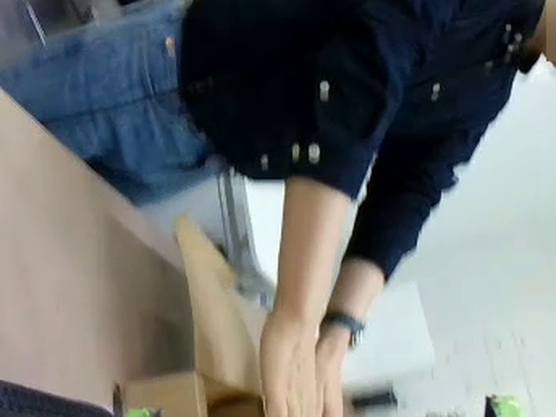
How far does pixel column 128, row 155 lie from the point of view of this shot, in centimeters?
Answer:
84.3cm
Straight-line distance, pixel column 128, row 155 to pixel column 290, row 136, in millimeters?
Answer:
242mm
